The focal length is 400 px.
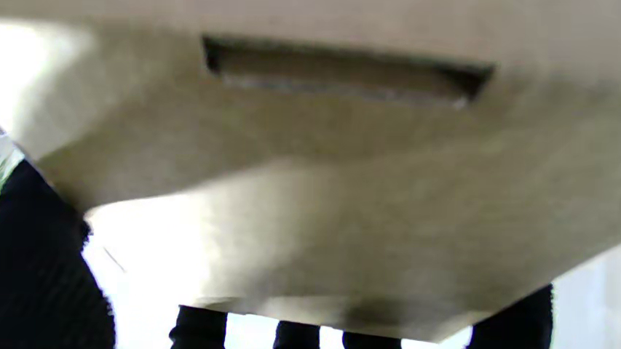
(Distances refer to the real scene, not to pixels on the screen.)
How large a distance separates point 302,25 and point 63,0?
0.027 metres

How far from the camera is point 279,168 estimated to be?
61 millimetres

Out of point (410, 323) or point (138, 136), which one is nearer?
point (138, 136)

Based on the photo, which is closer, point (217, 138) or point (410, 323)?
point (217, 138)

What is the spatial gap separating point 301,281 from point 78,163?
57 millimetres

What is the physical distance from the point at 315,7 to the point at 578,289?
0.581 meters

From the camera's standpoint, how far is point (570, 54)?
0.046 metres

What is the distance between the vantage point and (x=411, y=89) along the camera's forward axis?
0.158 feet

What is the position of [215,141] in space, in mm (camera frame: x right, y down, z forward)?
(-14, -5, 57)

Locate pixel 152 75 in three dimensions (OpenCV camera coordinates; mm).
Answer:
(-19, -12, 48)

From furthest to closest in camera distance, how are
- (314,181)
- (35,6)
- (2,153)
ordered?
(2,153), (314,181), (35,6)

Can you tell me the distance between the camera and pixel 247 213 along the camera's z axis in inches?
2.89

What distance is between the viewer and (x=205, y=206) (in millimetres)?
73

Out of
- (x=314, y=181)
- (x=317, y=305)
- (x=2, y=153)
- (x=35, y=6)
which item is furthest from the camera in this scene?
(x=2, y=153)

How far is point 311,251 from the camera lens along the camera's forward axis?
0.084 meters

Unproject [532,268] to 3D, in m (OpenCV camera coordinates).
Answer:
(0.044, 0.019, 0.083)

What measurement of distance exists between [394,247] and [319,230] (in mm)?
15

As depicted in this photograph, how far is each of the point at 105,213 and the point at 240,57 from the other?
0.051 meters

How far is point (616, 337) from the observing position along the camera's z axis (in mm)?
482

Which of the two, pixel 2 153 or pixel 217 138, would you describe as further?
pixel 2 153

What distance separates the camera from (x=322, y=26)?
0.045 metres

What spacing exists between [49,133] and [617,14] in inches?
2.91

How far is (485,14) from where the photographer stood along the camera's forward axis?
0.047 meters
